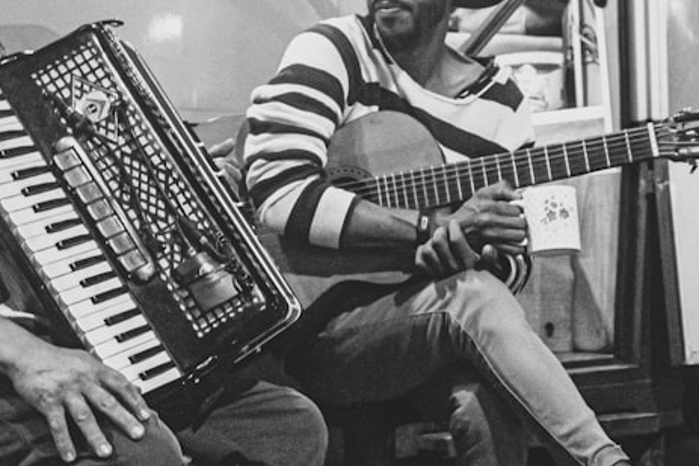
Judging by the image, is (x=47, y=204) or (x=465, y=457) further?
(x=465, y=457)

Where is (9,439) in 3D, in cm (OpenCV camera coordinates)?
(-51, 31, 228)

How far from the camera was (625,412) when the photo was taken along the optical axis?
413 centimetres

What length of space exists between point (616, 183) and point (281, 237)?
1.38m

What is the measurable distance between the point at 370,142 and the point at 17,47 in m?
0.79

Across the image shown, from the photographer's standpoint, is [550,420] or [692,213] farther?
[692,213]

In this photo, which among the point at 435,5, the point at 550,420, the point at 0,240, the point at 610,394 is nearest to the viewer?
the point at 0,240

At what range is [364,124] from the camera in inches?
132

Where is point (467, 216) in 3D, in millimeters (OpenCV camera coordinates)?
(240, -34, 3074)

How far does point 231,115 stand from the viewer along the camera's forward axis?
362 centimetres

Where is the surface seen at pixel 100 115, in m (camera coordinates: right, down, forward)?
(-0.41, -0.19, 2.49)

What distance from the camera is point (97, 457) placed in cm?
222

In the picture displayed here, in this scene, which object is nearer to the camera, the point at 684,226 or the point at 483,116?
the point at 483,116

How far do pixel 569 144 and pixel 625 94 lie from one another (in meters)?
1.13

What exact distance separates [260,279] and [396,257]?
0.72 metres

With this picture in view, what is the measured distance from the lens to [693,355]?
4.17 metres

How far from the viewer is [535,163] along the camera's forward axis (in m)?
3.17

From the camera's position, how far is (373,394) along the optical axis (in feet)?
10.3

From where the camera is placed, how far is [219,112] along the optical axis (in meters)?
3.60

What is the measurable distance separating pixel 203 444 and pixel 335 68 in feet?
3.34

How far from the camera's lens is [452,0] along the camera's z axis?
364 centimetres

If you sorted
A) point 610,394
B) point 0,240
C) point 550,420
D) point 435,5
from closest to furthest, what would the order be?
1. point 0,240
2. point 550,420
3. point 435,5
4. point 610,394

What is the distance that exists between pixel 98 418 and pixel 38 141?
1.60 ft
